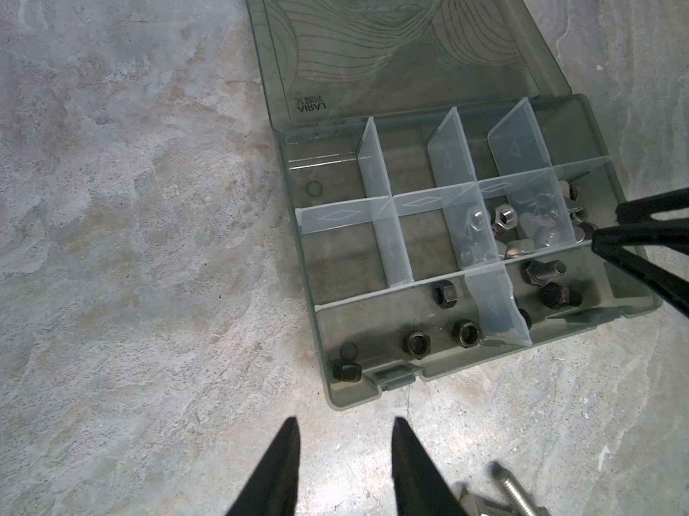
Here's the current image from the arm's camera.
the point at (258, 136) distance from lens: 28 cm
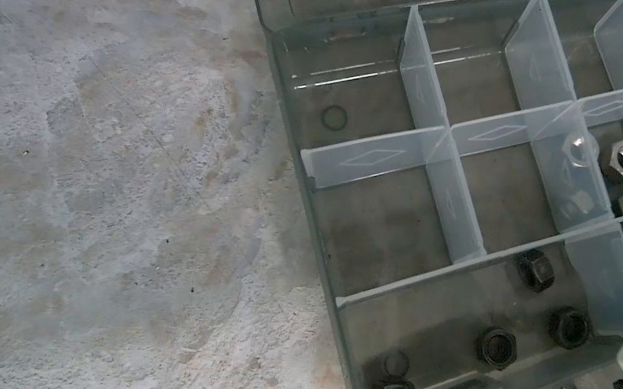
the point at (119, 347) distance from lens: 25 cm
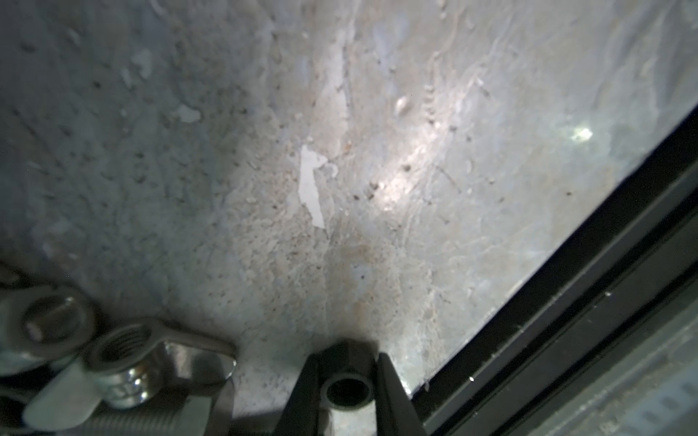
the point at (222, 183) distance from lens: 7 cm
